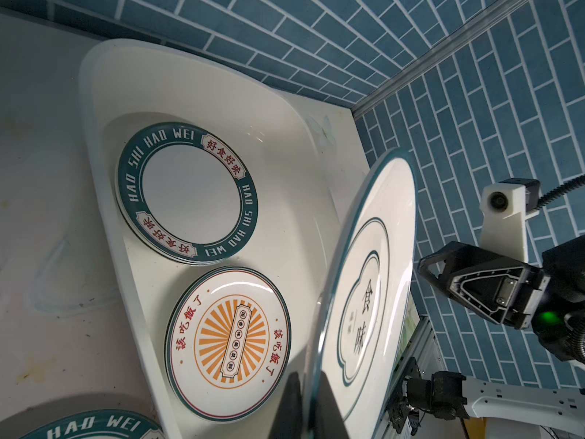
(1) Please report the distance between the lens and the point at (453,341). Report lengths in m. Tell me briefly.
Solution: 0.791 metres from the camera.
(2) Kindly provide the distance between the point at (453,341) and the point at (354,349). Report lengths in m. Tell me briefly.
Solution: Just about 0.892 metres.
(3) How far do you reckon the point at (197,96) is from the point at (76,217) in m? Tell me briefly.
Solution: Roughly 0.204 metres in a straight line.
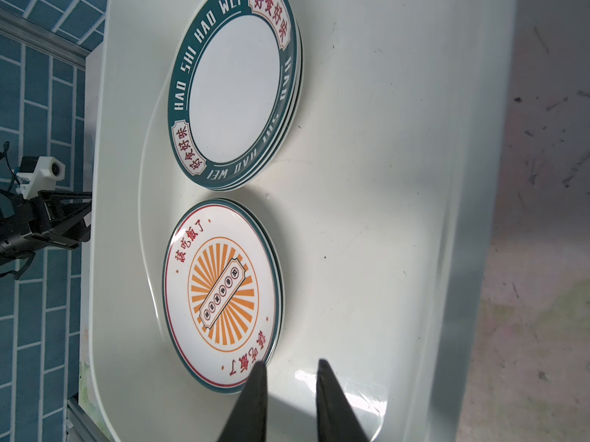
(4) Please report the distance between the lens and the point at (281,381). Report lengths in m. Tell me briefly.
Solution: 0.227 metres from the camera.
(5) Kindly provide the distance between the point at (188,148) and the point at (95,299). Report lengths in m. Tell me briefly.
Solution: Just about 0.183 metres.
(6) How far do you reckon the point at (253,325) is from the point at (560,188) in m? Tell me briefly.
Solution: Roughly 0.231 metres in a straight line.
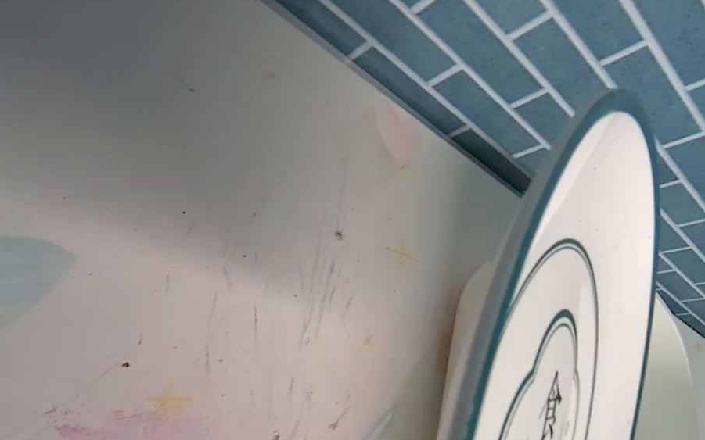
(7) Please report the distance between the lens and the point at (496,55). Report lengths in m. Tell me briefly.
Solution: 0.417 metres from the camera.
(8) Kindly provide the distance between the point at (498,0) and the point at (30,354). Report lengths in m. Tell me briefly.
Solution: Just about 0.338 metres.
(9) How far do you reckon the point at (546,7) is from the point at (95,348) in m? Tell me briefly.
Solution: Roughly 0.340 metres in a straight line.
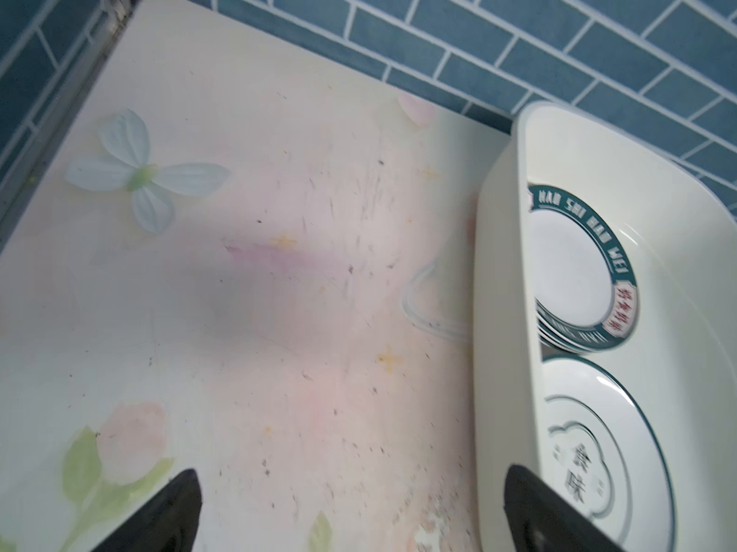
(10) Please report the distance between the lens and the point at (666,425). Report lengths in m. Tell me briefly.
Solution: 0.356 metres from the camera.
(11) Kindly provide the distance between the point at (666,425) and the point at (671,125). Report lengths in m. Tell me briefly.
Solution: Just about 0.379 metres.
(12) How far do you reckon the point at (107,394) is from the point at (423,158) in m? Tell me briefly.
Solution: Roughly 0.372 metres in a straight line.
